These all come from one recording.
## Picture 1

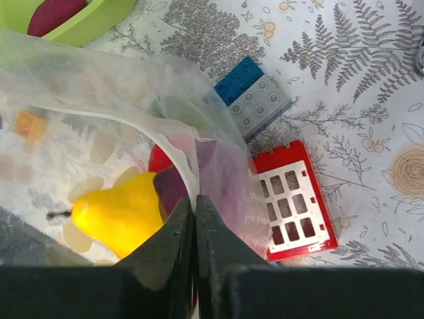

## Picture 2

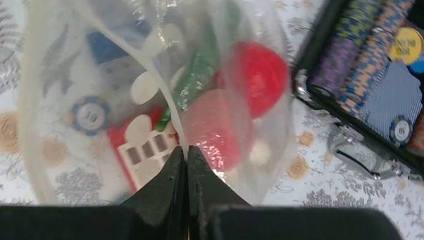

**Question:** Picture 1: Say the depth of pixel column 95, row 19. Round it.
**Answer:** 0.37m

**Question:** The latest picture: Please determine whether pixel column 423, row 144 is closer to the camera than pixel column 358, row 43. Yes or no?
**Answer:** no

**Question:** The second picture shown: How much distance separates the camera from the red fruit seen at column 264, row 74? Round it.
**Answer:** 0.32m

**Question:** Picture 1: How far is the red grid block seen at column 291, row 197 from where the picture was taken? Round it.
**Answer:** 0.33m

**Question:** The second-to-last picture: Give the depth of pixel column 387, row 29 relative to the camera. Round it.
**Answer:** 0.33m

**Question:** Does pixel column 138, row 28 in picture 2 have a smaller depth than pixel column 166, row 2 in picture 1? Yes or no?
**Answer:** yes

